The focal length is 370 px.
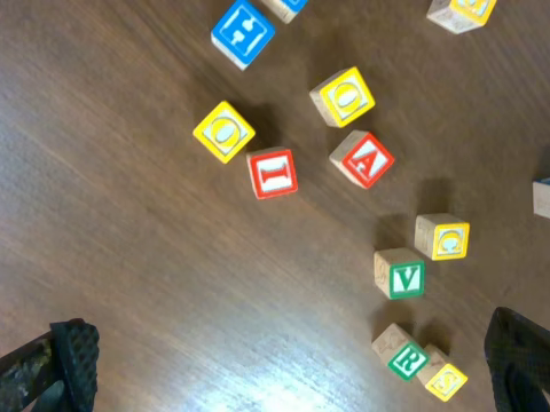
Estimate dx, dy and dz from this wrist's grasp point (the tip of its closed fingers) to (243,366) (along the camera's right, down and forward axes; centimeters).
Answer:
(-2.8, 10.9, 23.4)

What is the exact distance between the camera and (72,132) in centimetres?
26.3

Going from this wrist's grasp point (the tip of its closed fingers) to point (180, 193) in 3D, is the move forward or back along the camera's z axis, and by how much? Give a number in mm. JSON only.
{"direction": "forward", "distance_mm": 189}

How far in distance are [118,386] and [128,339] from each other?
4.7 centimetres

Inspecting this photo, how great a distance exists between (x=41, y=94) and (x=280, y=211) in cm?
18.7

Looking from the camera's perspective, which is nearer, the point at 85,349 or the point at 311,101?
the point at 85,349

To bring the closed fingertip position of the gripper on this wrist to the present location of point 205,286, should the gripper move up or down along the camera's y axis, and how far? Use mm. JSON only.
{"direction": "down", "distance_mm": 32}

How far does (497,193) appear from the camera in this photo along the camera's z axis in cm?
32.4

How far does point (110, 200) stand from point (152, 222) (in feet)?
0.113

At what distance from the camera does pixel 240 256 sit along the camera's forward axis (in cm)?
30.4

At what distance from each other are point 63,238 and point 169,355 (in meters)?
0.129

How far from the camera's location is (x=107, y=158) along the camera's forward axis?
270mm

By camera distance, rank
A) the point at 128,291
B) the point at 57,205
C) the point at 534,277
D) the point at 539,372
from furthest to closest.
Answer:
1. the point at 534,277
2. the point at 128,291
3. the point at 57,205
4. the point at 539,372

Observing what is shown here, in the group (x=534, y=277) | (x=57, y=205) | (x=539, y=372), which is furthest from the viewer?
(x=534, y=277)

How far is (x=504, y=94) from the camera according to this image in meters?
0.303

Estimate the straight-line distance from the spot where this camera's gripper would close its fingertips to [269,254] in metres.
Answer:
0.212

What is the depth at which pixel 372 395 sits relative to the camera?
0.359 meters

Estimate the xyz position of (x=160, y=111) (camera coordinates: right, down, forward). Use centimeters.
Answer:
(-8.2, -6.8, 26.8)

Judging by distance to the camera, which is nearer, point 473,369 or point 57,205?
point 57,205

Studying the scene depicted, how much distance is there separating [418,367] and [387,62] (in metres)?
0.258

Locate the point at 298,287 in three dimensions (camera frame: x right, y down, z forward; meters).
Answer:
(0.020, 0.070, 0.318)

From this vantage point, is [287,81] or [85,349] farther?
[287,81]

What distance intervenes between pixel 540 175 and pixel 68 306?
415 millimetres

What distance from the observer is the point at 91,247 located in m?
0.284

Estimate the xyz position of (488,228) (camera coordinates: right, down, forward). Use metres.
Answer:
(0.193, 0.020, 0.331)

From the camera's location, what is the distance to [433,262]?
332 millimetres

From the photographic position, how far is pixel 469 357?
0.364 m
